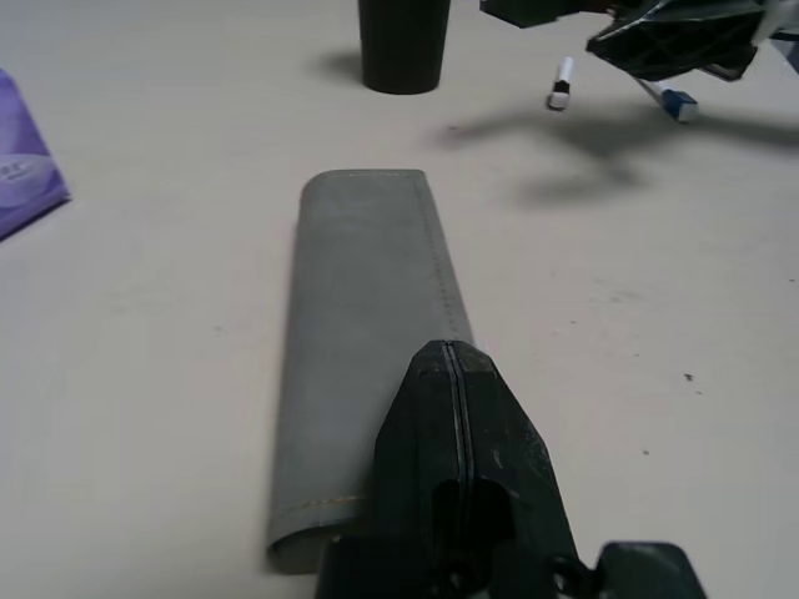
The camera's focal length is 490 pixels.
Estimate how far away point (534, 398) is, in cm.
15.7
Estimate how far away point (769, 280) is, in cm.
20.5
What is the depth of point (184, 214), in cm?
23.3
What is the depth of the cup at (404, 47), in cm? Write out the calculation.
Real size ~ 5.8 cm
Edge pixels: (361, 47), (443, 47)
Size in the image = 443 - 361 = 82 px
Distance from the camera = focal length * real size / size in the image = 490 * 5.8 / 82 = 34.7 cm
